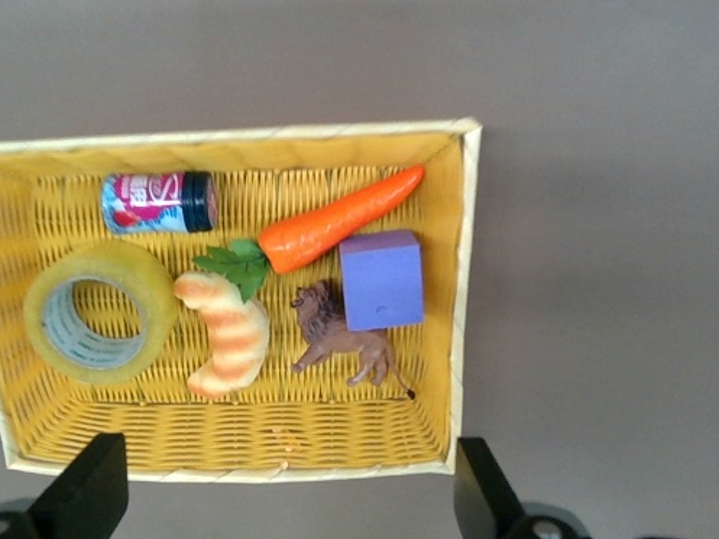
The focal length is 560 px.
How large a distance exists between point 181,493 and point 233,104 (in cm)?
38.2

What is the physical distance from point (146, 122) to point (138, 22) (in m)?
0.075

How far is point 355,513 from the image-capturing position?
22.49 inches

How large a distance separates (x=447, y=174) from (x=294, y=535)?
1.313 feet

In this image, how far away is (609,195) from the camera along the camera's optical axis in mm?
471

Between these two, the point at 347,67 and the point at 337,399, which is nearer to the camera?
the point at 347,67

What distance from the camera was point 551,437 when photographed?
549 mm

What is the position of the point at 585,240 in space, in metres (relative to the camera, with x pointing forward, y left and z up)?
(0.483, -0.191, 0.025)

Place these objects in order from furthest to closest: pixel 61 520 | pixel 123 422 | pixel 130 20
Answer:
pixel 123 422 → pixel 130 20 → pixel 61 520

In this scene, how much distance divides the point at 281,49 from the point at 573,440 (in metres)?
0.444

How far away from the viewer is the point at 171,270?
47.6cm

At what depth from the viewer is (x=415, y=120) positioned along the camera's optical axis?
17.43 inches

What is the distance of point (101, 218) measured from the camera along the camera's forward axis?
0.455 meters

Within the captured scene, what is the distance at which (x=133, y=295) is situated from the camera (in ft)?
1.400

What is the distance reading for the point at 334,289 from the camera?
48.2 cm

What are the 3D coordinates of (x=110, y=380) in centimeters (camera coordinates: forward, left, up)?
(45.4, 20.5, -9.2)

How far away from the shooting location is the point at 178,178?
1.347ft

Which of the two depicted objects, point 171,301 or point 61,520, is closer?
point 61,520

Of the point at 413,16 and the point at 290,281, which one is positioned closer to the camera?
the point at 413,16

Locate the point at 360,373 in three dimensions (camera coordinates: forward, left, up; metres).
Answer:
(0.483, 0.000, -0.088)

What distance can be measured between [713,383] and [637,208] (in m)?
0.194

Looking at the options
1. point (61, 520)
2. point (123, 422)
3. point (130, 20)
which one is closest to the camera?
point (61, 520)

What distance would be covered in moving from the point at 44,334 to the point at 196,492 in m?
0.226
